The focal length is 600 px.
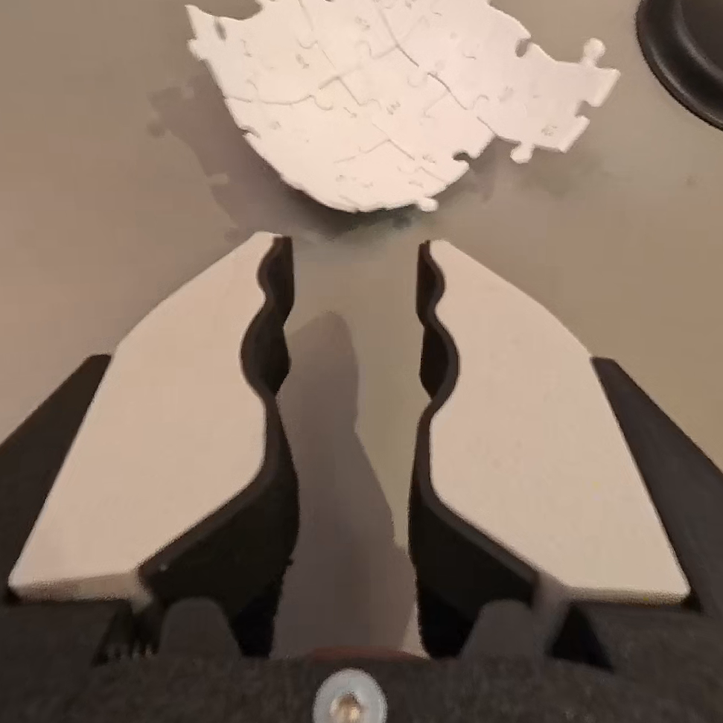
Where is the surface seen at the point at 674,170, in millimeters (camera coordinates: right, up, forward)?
(114, 72, 213)

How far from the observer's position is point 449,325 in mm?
99

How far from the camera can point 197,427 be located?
0.081 m

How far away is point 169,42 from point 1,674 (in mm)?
200

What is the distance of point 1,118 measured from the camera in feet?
0.591

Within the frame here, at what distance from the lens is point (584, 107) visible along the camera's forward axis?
0.705 feet

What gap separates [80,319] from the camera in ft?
0.553

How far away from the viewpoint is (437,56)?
7.63 inches

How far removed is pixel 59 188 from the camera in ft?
0.581

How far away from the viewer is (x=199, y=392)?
0.086 m

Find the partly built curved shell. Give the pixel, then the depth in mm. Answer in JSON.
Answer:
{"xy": [384, 83], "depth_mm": 192}

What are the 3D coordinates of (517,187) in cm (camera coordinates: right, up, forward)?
(5.4, 6.3, 20.2)
